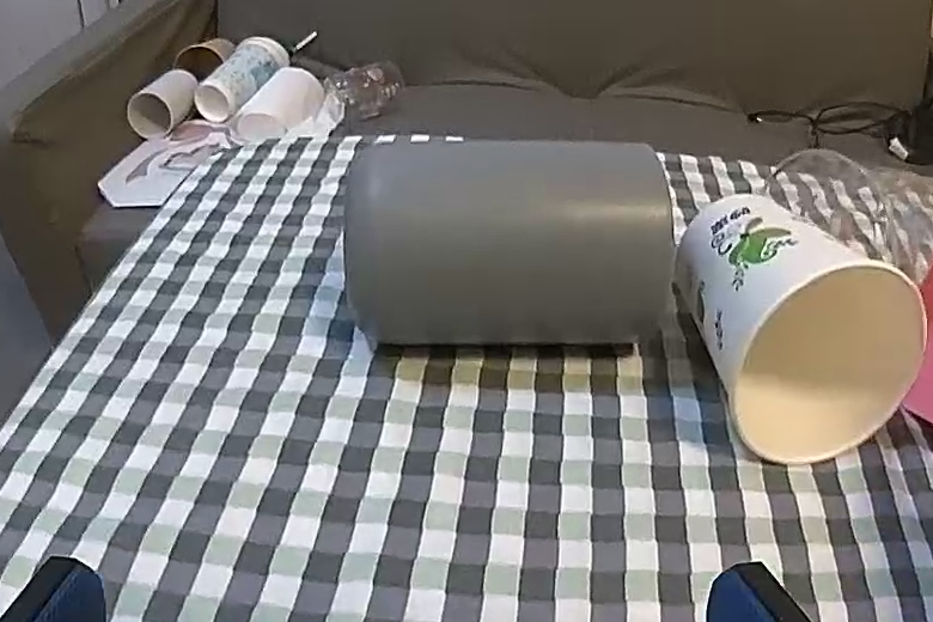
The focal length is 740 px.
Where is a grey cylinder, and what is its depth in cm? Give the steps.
Pixel: (468, 243)
Edges: (343, 243), (675, 243)
Span in pixels = 675 - 343 = 332 px
Physical span ≈ 10.1 cm
Distance = focal length * physical span / span in pixels = 740 * 10.1 / 332 = 22.5 cm
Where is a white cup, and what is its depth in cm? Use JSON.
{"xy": [163, 102], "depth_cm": 90.6}
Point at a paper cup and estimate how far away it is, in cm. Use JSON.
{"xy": [813, 334], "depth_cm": 19.9}
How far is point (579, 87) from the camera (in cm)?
102.5
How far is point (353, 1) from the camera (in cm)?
101.8
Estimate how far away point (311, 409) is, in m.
0.234
